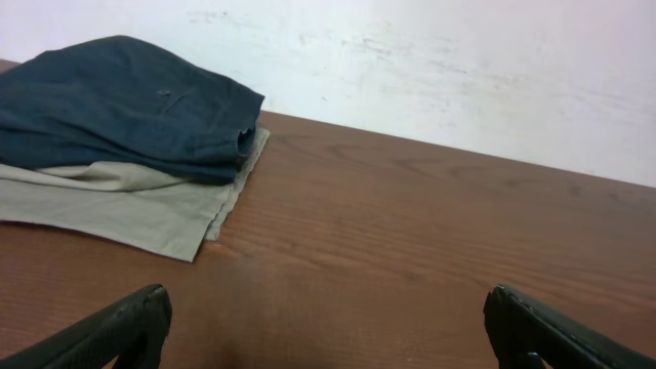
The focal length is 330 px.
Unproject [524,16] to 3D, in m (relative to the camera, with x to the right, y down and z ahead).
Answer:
(0.302, -0.264, 0.515)

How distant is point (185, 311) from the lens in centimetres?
25.2

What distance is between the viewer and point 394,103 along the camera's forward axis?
0.584 m

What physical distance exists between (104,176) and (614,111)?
2.605 feet

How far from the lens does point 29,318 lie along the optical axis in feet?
0.733

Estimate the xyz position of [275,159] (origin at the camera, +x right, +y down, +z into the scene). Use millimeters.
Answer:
(-77, -36, 462)

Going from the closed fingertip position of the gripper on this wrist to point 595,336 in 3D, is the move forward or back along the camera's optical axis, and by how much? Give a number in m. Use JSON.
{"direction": "back", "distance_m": 0.028}

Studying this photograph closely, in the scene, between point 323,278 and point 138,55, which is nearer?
point 323,278

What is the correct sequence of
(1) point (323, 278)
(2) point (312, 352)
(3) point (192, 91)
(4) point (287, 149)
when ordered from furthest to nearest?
(4) point (287, 149) > (3) point (192, 91) > (1) point (323, 278) > (2) point (312, 352)

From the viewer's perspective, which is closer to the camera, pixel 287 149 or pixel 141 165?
pixel 141 165

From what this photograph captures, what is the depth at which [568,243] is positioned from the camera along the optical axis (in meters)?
0.446

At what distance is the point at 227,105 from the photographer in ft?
1.372

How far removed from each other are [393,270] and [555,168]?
0.523m

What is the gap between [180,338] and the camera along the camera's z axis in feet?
0.767

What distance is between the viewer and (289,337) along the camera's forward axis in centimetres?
25.3

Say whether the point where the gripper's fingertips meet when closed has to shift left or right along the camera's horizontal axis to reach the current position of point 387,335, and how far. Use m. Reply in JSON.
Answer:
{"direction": "right", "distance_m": 0.048}

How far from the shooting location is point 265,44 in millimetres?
527

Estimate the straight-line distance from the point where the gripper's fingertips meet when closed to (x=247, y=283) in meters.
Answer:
0.208

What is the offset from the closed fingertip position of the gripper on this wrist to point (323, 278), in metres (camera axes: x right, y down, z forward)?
(-0.006, 0.052, 0.212)

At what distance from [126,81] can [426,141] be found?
48.6 centimetres

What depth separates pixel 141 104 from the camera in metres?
0.352

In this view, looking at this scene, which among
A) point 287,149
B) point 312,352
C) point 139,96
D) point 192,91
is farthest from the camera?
point 287,149

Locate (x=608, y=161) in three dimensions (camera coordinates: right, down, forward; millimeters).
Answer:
(556, -48, 659)

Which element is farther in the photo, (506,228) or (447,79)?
(447,79)

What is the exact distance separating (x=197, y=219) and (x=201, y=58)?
0.338 metres

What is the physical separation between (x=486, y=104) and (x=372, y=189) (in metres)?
0.299

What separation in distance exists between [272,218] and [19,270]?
0.676 feet
